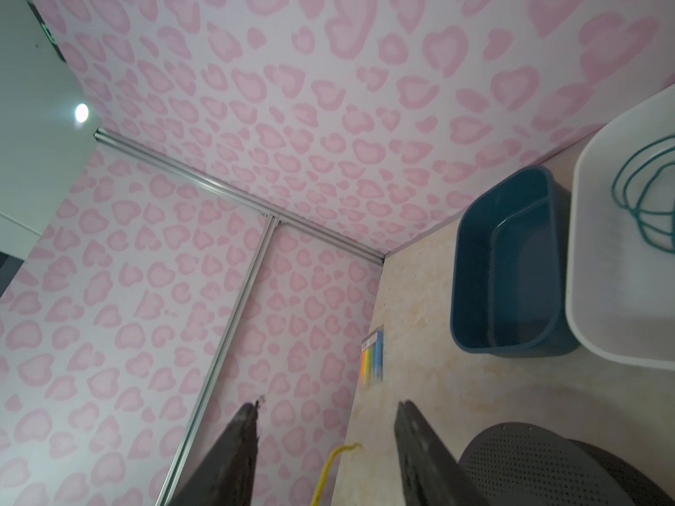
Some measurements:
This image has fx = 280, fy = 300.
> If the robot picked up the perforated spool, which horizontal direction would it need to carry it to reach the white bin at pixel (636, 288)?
right
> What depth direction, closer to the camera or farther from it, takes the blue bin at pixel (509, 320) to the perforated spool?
closer
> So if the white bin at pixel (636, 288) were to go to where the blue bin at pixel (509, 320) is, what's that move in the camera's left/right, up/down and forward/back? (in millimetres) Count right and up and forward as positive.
[-46, -57, +128]
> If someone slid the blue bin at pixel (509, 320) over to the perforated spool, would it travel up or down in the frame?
down
